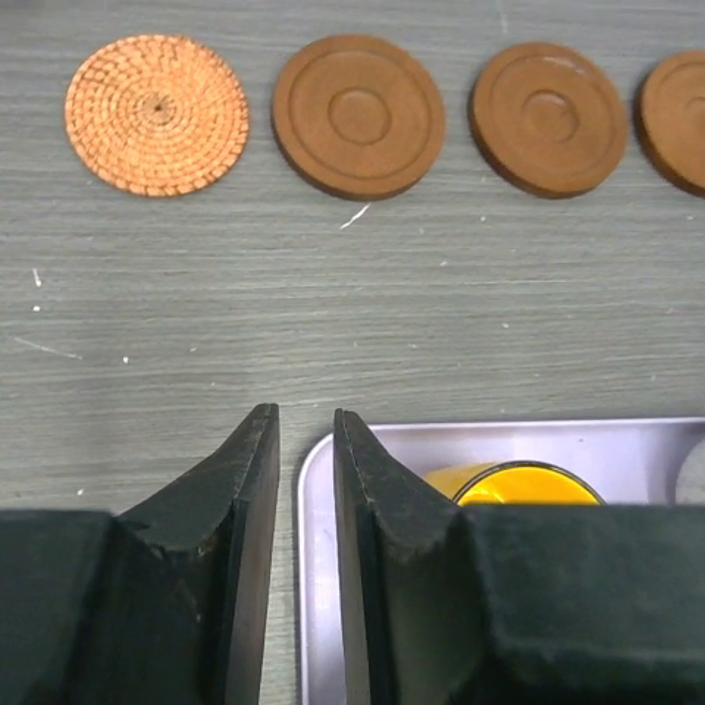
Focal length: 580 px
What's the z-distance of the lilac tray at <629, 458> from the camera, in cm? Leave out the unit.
34.5
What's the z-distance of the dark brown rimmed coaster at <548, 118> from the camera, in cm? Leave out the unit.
38.1
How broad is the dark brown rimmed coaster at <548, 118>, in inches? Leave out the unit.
4.2
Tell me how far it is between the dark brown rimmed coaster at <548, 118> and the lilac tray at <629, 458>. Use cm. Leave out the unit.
22.6
